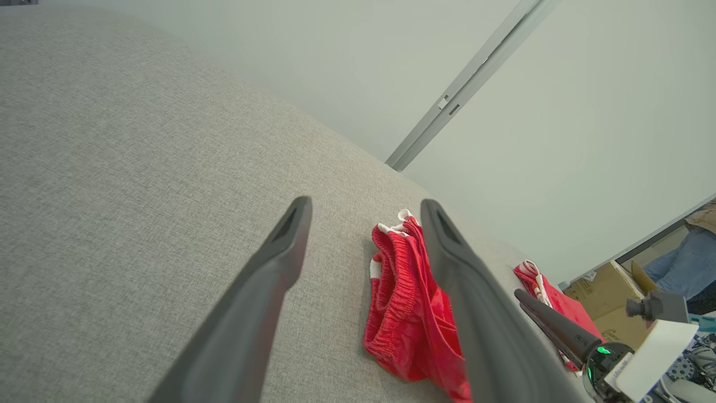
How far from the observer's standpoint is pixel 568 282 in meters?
1.078

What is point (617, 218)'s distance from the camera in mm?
880

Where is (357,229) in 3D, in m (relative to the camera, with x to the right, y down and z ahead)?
(0.000, 0.037, 0.290)

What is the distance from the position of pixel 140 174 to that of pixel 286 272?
6.91 inches

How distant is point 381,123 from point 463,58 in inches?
9.54

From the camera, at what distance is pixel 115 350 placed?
13.0cm

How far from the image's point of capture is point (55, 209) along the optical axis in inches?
5.82

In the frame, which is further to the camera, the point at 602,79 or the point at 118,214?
the point at 602,79

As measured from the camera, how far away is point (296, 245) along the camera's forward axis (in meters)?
0.087

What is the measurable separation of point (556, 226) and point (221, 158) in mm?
1053

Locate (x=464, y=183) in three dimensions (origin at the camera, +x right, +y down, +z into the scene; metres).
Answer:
(0.328, -0.033, 0.837)

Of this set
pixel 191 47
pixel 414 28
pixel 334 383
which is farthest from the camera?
pixel 414 28

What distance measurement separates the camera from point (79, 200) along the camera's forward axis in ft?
0.519

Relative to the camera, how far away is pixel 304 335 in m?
0.187

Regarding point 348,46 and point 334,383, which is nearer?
point 334,383

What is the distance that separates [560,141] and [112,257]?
3.073 feet

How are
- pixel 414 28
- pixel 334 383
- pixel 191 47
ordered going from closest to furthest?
pixel 334 383
pixel 191 47
pixel 414 28

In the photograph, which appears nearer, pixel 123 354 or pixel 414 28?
pixel 123 354

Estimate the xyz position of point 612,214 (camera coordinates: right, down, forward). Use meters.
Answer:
(0.843, 0.063, 0.873)

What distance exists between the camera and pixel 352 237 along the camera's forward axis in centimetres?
27.7

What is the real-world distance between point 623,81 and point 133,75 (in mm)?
969

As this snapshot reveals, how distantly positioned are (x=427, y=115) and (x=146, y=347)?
716 mm

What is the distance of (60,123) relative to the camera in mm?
180
